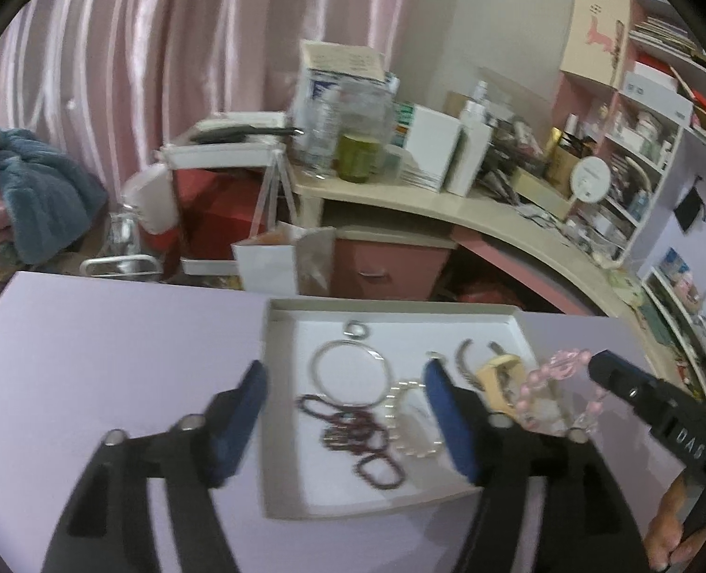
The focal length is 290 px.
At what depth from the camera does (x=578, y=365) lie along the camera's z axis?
0.463 ft

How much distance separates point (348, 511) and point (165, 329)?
0.751 ft

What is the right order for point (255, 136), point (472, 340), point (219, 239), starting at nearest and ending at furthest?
point (472, 340) < point (255, 136) < point (219, 239)

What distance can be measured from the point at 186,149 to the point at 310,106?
10.40 inches

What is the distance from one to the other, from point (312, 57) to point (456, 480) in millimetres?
754

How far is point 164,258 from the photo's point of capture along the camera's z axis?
54.7 centimetres

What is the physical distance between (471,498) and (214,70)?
3.309ft

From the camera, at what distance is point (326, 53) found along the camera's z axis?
1.629 ft

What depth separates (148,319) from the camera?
0.238 m

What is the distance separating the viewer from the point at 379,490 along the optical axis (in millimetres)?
174

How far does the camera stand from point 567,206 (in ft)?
2.381

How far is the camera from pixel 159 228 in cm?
42.7

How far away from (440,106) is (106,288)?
1.009m

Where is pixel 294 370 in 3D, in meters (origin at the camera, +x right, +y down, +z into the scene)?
(-0.050, 0.072, 0.239)

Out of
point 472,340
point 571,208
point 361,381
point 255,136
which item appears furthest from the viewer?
point 571,208

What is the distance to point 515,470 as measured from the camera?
5.4 cm

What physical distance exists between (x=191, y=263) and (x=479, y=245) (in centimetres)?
65.8

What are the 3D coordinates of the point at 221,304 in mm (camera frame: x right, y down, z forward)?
(-135, 17, 274)

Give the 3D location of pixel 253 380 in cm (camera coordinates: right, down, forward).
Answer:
(-3.6, 3.4, 9.7)

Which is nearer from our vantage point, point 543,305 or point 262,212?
point 262,212

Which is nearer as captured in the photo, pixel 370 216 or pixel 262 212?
pixel 262 212

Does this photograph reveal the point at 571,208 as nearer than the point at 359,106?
No

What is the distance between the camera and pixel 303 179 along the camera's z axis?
0.532 metres
